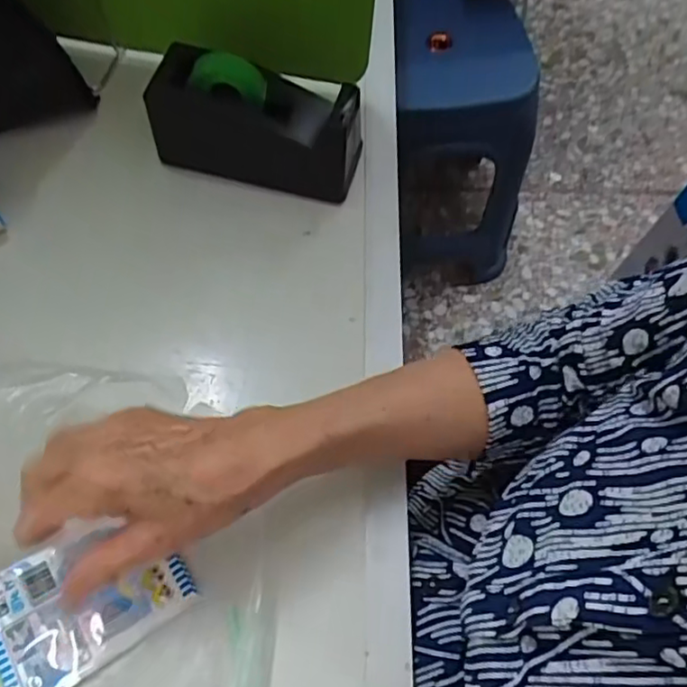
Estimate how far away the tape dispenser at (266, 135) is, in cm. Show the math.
Edge pixels: (143, 97), (361, 149)
Physical size ~ 16.4 cm
Size in pixels = sqrt((361 - 143)**2 + (149 - 97)**2) = 224 px
Focal length ~ 610 px
Depth = focal length * physical size / size in pixels = 610 * 16.4 / 224 = 44.7 cm
